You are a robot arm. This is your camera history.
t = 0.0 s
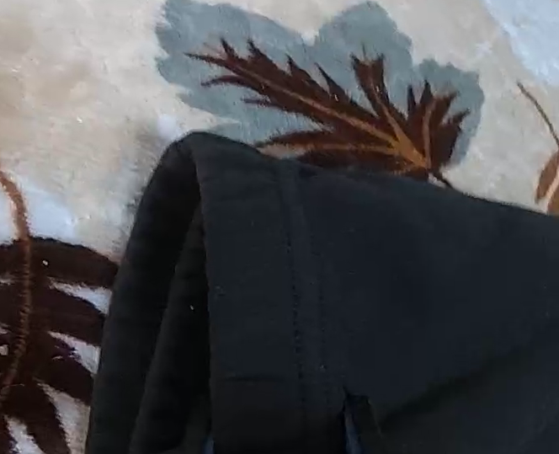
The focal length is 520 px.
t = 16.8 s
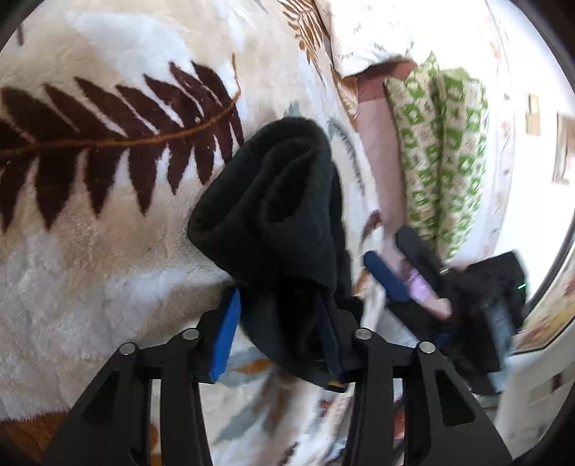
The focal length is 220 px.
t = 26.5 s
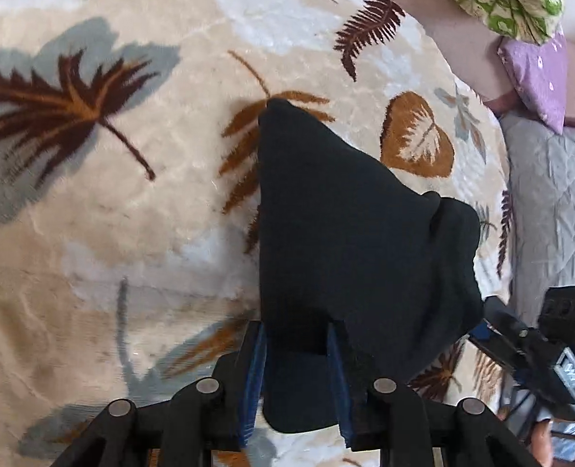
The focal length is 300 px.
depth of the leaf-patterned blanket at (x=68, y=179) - 11.2 cm
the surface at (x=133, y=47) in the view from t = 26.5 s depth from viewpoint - 13.4 cm
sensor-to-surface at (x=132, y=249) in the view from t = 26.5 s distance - 12.7 cm
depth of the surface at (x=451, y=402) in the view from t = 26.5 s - 26.9 cm
